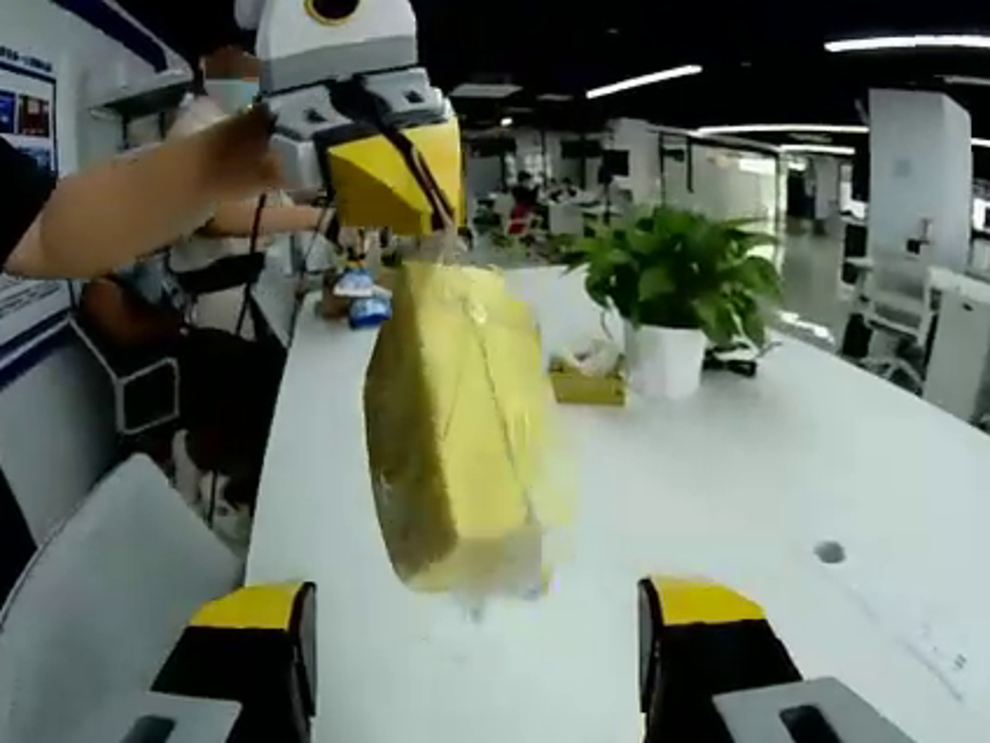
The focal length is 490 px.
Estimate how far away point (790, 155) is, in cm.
448.1
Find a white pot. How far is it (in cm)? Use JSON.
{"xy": [666, 353], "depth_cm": 74.9}
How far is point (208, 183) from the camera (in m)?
0.26
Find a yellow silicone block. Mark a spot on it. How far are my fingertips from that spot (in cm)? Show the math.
Where the fingertips would meet: at (512, 569), depth ≈ 12.8 cm
Yellow silicone block: at (458, 400), depth ≈ 11.7 cm
Forward = object depth - fingertip depth = 11.7 - 12.8 = -1.1 cm
Right of the fingertips ≈ -1.4 cm
Down from the fingertips ≈ -4.8 cm
Total distance = sqrt(forward^2 + right^2 + down^2) = sqrt((-1.1)^2 + (-1.4)^2 + (-4.8)^2) = 5.1 cm
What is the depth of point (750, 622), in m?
0.08
